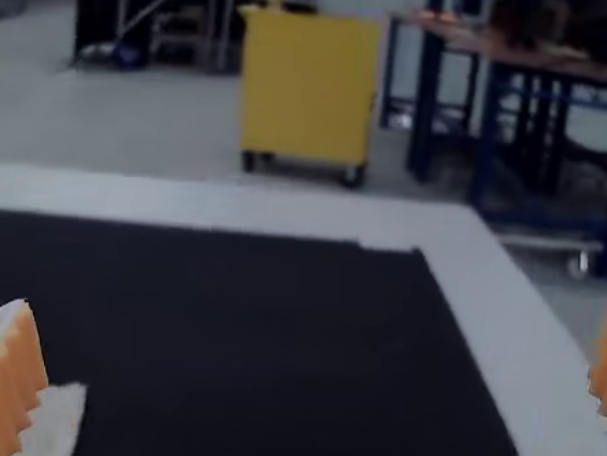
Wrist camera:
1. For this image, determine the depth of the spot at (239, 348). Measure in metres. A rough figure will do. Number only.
0.7
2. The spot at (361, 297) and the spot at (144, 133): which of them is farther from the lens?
spot at (144, 133)
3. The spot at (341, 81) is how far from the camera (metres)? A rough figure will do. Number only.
3.8
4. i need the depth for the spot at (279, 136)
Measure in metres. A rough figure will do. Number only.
3.9
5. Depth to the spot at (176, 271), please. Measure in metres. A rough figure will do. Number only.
0.8
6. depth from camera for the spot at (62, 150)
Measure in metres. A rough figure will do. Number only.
4.0
